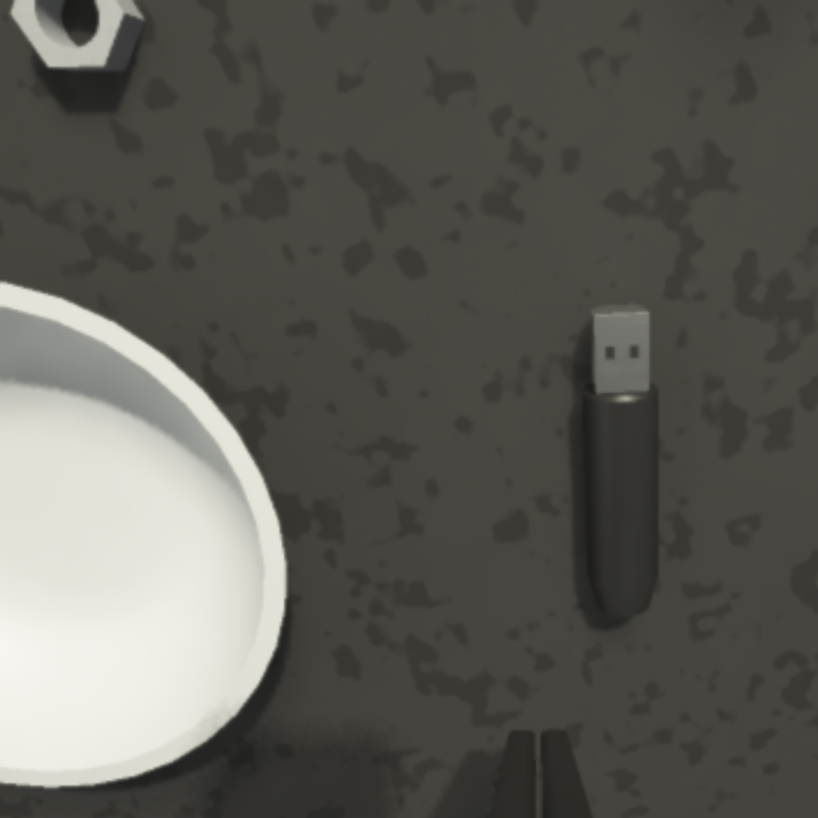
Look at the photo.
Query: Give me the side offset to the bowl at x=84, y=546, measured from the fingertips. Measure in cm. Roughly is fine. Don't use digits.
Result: left seven centimetres
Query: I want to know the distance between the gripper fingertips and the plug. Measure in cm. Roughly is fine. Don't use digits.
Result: four centimetres
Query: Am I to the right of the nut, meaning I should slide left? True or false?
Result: true
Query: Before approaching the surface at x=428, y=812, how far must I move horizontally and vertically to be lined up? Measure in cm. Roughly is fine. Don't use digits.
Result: left two centimetres; down four centimetres
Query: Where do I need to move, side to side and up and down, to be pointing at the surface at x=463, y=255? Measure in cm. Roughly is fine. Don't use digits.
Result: left one centimetre; up seven centimetres
